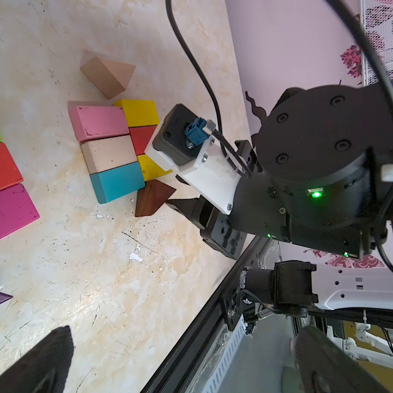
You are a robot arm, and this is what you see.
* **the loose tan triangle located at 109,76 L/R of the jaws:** left
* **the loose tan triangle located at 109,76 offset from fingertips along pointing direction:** 21.9 centimeters
